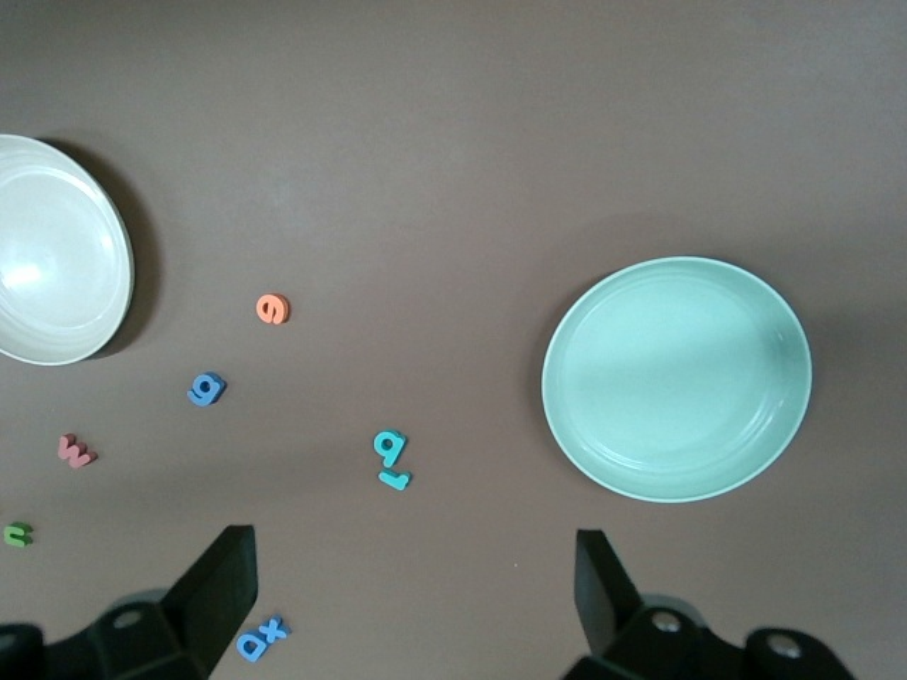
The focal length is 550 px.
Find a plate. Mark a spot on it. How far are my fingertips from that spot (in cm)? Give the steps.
Where the fingertips would meet: at (421, 541), depth ≈ 16.4 cm
Plate: at (678, 369), depth ≈ 43.6 cm
Ahead = object depth - fingertip depth = 43.6 - 16.4 = 27.2 cm
Right of the fingertips ≈ 18.7 cm
Down from the fingertips ≈ -3.9 cm
Distance = √(ahead² + right² + down²) = √(27.2² + 18.7² + (-3.9)²) = 33.2 cm
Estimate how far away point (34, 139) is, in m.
0.449
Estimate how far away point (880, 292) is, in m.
0.403
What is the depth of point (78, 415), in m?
0.539
